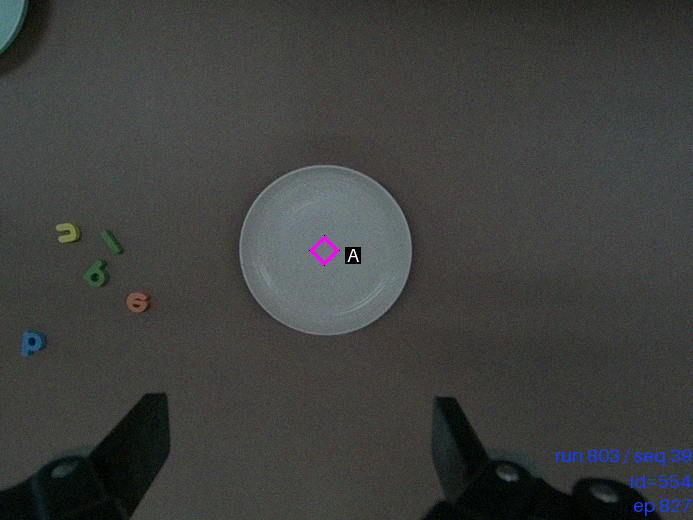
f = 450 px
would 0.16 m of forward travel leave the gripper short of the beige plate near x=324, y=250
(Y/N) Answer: Y.
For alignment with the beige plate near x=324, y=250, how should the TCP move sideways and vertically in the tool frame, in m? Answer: Move 0.003 m to the right and 0.007 m up.
